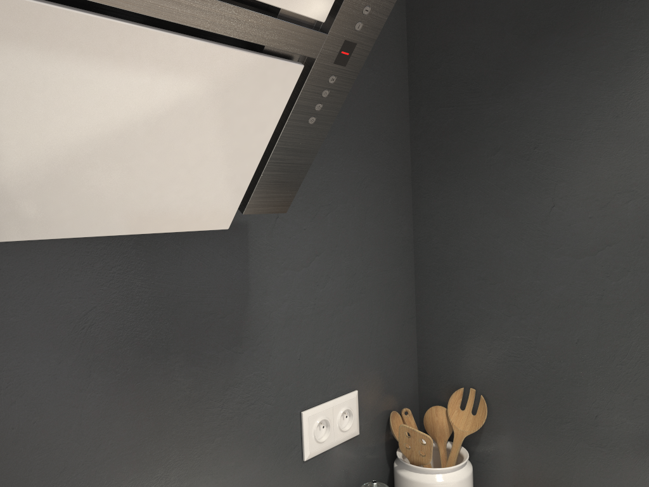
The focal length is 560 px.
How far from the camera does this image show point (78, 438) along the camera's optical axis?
67cm

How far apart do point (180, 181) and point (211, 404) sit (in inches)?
13.8

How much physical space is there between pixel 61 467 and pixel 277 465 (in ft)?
1.16

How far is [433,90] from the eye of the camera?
114 centimetres

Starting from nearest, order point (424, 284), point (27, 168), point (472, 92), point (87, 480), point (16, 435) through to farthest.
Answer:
point (27, 168)
point (16, 435)
point (87, 480)
point (472, 92)
point (424, 284)

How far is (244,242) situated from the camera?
86 centimetres

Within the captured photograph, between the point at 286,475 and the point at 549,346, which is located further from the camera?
the point at 549,346

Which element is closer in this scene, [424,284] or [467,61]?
[467,61]

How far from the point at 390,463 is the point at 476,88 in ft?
2.49

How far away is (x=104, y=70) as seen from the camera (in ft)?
1.62

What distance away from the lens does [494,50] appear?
1.05m

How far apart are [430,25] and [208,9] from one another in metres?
0.73

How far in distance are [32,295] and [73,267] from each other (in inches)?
2.2

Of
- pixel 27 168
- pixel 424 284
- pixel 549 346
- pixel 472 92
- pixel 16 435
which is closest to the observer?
pixel 27 168

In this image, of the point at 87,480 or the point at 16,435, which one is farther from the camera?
the point at 87,480

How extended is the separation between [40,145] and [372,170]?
683 mm

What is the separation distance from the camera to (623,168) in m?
0.91

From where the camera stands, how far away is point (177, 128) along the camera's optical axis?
585 millimetres

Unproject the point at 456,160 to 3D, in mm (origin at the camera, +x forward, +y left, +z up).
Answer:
(1114, -261, 164)

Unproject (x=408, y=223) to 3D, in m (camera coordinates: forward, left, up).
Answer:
(1.18, -0.18, 0.04)

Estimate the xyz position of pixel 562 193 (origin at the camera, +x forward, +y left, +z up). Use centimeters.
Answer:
(98, -41, 9)

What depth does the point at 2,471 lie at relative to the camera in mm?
611

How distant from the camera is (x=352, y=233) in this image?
41.2 inches
